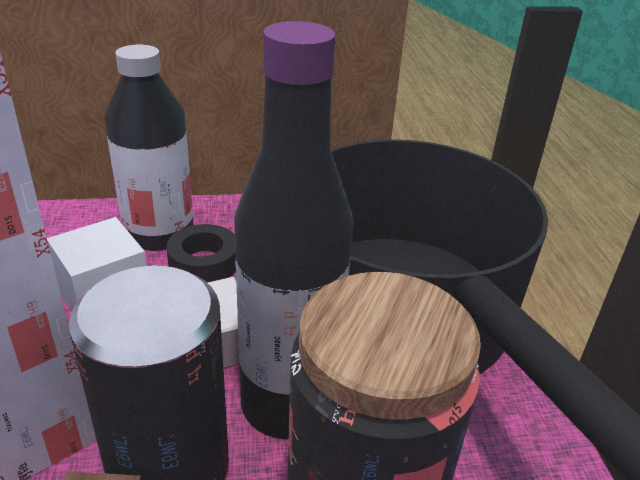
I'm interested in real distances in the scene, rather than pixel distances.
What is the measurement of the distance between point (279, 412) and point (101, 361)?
0.426 feet

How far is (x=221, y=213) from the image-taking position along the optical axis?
568 mm

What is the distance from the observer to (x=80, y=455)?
36.1cm

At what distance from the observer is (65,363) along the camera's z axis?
326 millimetres

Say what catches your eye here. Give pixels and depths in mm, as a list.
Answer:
- can [154, 373]: 266 mm
- bottle [287, 218]: 291 mm

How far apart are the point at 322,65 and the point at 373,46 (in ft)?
1.84

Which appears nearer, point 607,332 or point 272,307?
point 272,307

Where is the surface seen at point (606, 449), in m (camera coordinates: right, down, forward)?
(0.113, 0.083, 0.252)

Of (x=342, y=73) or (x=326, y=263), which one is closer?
(x=326, y=263)

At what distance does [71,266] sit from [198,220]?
0.506ft

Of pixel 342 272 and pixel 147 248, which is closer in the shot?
pixel 342 272

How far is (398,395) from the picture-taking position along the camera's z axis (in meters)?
0.23

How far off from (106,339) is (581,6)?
3.33m

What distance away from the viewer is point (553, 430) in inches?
15.39

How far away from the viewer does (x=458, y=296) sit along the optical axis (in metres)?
0.36

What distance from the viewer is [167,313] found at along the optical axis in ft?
0.93

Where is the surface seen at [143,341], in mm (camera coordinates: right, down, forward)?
(-74, 43, 267)

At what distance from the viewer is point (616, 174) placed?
95.05 inches
